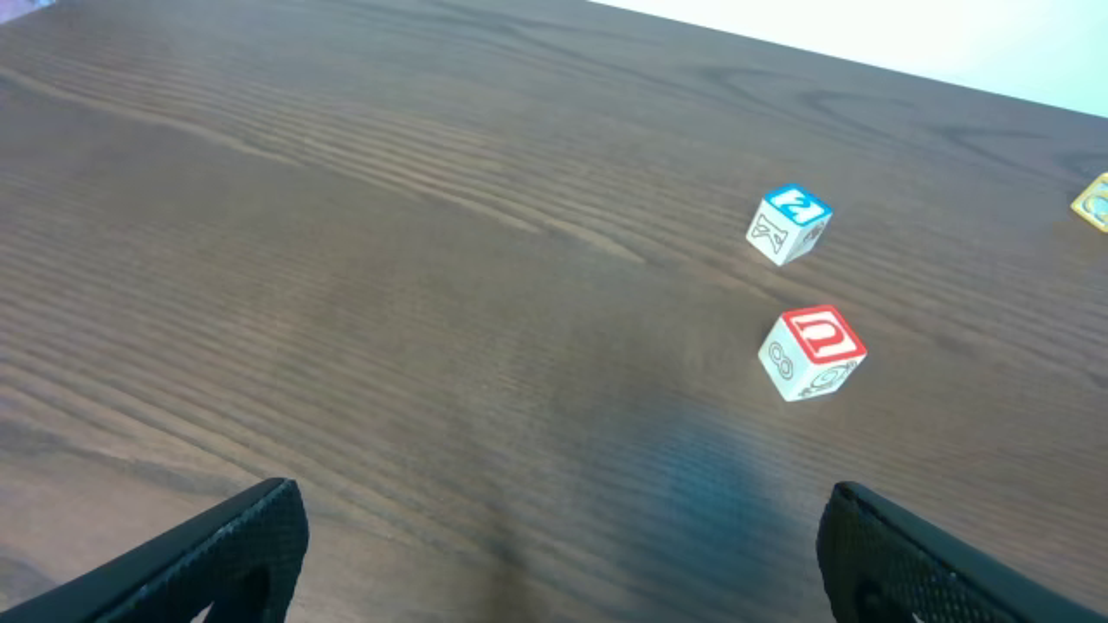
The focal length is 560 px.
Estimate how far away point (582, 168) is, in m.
0.368
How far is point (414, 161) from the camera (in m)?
0.357
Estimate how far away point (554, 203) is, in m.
0.342
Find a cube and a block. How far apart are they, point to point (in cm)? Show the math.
Cube: pixel (814, 348), depth: about 24.6 cm
Block: pixel (1082, 206), depth: about 38.8 cm
Gap across the image: about 26.9 cm
Depth gap = 38.8 - 24.6 = 14.2 cm
Total distance = sqrt(gap across the image^2 + depth gap^2) = sqrt(26.9^2 + 14.2^2) = 30.4 cm
